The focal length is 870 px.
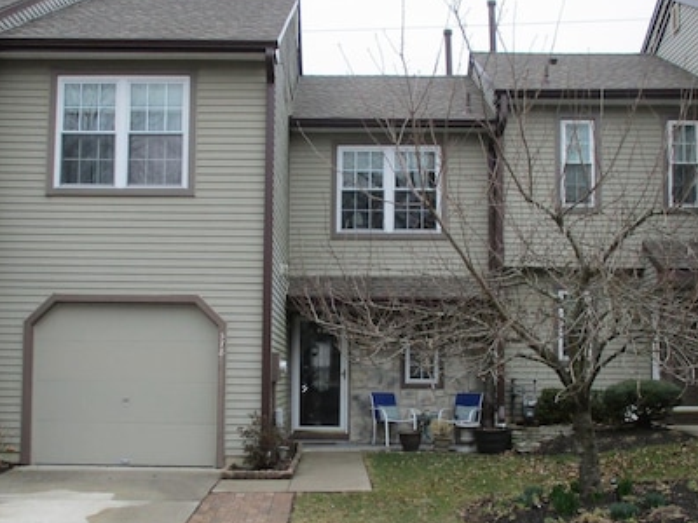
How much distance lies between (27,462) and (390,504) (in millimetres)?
5518

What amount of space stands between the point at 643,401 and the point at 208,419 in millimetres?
6804

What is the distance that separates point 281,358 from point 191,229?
8.24ft

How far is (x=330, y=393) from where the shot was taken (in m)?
15.3

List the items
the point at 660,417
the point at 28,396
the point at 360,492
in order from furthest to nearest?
the point at 660,417
the point at 28,396
the point at 360,492

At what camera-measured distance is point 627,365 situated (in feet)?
49.5

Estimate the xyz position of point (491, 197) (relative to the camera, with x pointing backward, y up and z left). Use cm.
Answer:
(-1206, 87, -195)

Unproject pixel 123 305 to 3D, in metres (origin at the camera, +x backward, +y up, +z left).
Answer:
(-12.19, -0.63, 3.18)

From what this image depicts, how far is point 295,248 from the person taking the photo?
15311 millimetres

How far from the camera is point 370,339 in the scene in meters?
10.3

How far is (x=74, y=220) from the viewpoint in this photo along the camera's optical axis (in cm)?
1222

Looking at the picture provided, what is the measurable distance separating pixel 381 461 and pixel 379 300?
2687mm

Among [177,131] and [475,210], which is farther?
[475,210]

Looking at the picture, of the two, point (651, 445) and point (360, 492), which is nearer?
point (360, 492)

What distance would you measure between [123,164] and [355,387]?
18.6 ft

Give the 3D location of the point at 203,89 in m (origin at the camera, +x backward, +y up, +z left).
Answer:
(-12.50, 2.43, 2.07)

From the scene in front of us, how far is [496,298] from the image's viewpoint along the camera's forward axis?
8.22 m

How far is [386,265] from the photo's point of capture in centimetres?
1497

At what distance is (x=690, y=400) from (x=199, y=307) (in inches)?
352

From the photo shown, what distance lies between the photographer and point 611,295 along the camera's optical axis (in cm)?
807

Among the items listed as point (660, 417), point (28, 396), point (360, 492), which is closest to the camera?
point (360, 492)

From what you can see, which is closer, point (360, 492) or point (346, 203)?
point (360, 492)

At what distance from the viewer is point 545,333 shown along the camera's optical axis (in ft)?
43.7
